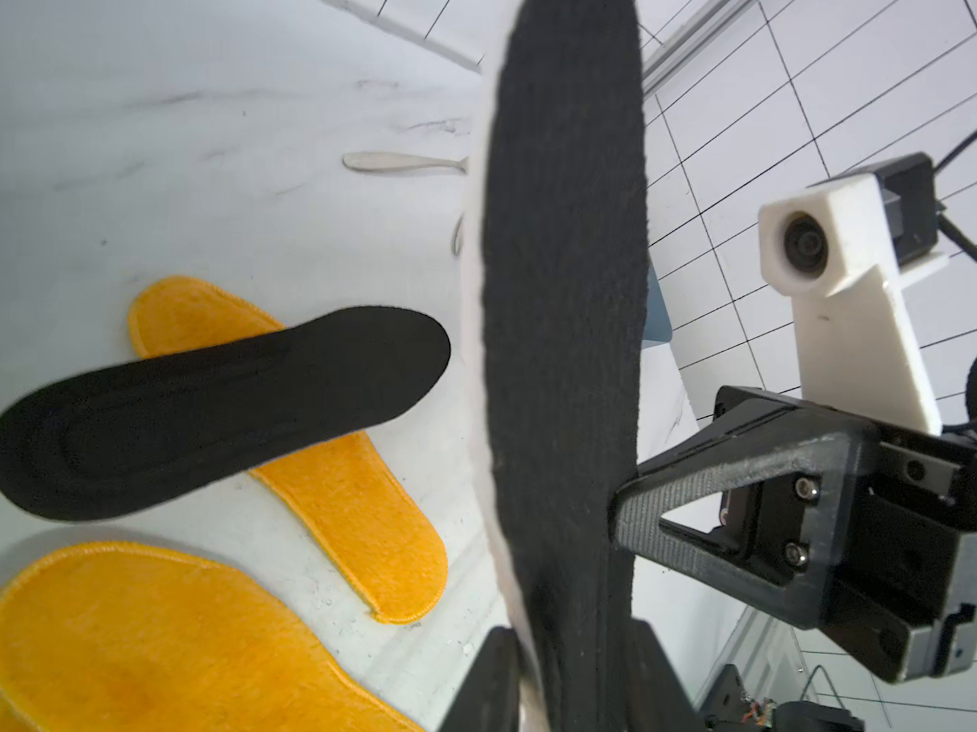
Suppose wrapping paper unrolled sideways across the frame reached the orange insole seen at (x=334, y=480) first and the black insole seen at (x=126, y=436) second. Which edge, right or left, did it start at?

right

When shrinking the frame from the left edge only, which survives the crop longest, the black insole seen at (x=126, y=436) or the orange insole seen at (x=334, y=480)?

the orange insole

